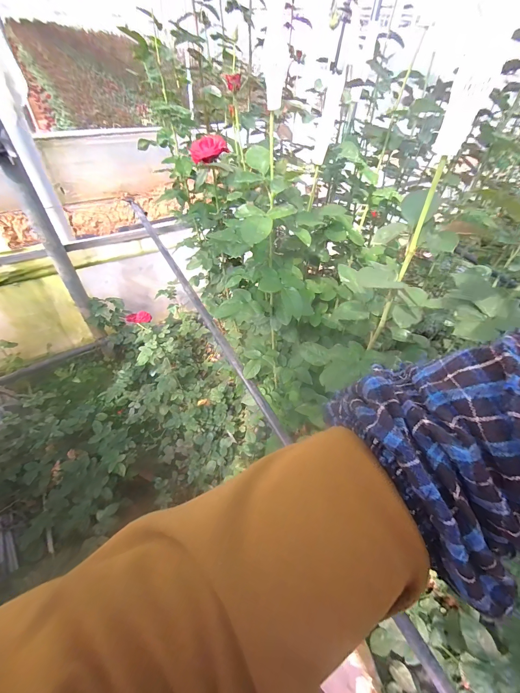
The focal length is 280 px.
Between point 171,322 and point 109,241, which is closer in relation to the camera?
point 109,241

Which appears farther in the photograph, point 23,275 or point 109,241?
point 109,241

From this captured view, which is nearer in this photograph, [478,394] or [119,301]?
[478,394]

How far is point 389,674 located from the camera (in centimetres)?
63.4

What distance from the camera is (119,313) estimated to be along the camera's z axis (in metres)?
1.338

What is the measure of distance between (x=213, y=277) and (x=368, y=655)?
1009 mm

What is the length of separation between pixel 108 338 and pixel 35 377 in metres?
0.321

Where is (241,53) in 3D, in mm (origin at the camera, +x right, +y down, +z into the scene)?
(-53, -823, 791)

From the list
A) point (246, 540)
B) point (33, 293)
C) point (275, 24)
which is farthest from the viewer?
point (33, 293)

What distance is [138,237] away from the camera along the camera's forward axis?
4.047 ft

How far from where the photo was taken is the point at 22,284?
1066mm

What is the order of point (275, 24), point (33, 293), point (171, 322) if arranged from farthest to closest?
point (171, 322) > point (33, 293) > point (275, 24)

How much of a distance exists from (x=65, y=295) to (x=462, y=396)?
141.9 cm

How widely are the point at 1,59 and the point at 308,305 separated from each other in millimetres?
1262

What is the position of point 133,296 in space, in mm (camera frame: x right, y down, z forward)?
(-600, -236, 1337)

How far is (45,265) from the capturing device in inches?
40.56

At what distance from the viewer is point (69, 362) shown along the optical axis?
50.58 inches

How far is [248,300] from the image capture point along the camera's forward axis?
53.4 cm

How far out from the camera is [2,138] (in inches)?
31.09

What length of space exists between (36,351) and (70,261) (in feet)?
1.573

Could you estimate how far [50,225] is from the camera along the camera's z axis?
1008mm

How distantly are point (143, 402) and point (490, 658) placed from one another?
1106 millimetres

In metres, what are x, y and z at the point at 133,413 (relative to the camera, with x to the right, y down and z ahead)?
(-0.522, 0.277, 1.163)
